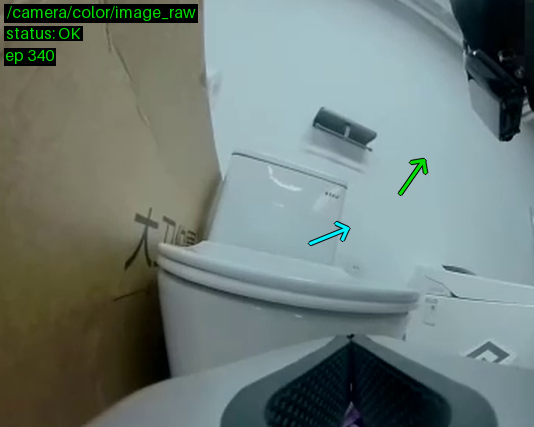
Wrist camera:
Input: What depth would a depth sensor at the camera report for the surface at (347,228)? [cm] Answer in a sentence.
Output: Measured from the camera, the surface at (347,228) is 89.8 cm away.
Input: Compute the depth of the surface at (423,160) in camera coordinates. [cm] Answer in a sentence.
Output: Looking through the camera, the surface at (423,160) is about 102.6 cm away.
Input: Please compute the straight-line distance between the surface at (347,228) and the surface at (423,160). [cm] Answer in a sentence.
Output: Between the surface at (347,228) and the surface at (423,160), the distance is 63.7 cm.
